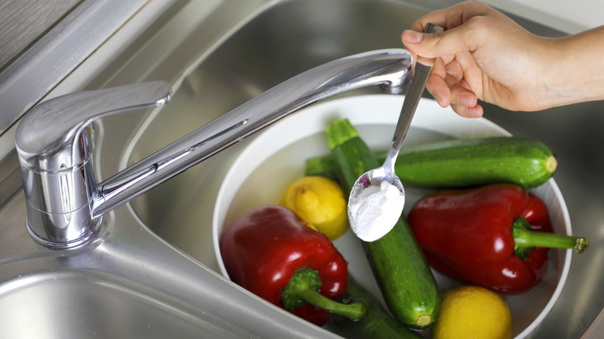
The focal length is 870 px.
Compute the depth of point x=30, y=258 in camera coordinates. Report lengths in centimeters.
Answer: around 57 centimeters
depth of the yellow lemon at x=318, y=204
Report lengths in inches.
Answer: around 26 inches
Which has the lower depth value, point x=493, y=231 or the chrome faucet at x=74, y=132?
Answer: the chrome faucet at x=74, y=132
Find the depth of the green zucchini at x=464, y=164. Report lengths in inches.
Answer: around 27 inches
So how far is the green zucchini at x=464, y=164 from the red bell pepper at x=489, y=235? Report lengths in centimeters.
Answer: around 6 centimeters
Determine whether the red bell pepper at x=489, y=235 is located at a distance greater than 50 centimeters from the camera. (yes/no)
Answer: yes
